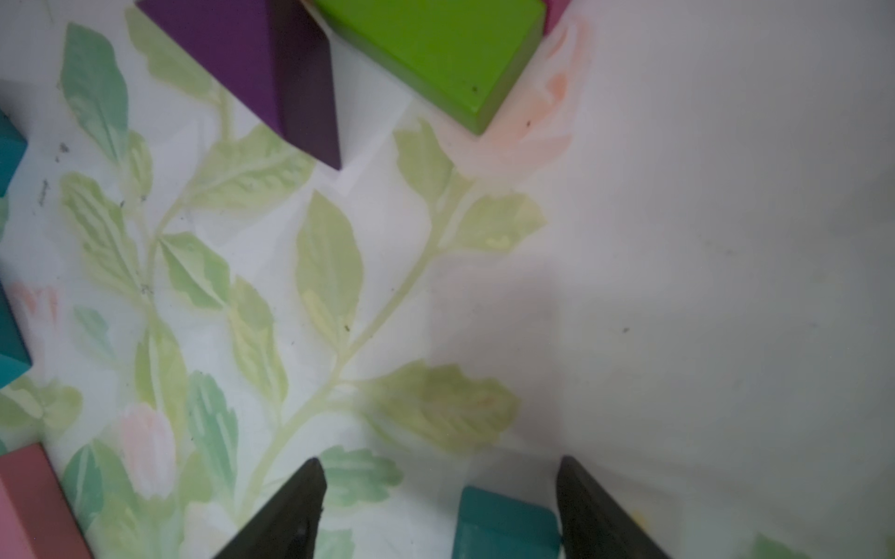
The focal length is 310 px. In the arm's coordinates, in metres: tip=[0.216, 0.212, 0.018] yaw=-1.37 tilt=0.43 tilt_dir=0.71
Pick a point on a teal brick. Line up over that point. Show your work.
Teal brick: pixel (506, 523)
Going straight down, the gripper lands at: (447, 452)
Gap right in the picture ≈ 0.020 m
Gap up in the picture ≈ -0.011 m
Picture right, in the arm's axes = (cos(yaw), sin(yaw)) = (cos(-1.37), sin(-1.37)) = (0.199, -0.980)
Picture up, in the arm's axes = (-sin(yaw), cos(yaw)) = (0.980, 0.199)
Move = gap right × picture right + gap up × picture up = 0.020 × (0.199, -0.980) + (-0.011) × (0.980, 0.199) = (-0.007, -0.022) m
New position = tip + move = (0.216, 0.212) + (-0.007, -0.022) = (0.209, 0.190) m
Length of the move = √((-0.007)² + (-0.022)²) = 0.023 m
Lined up before moving (within 0.02 m)? 0.023 ≥ 0.02, so no
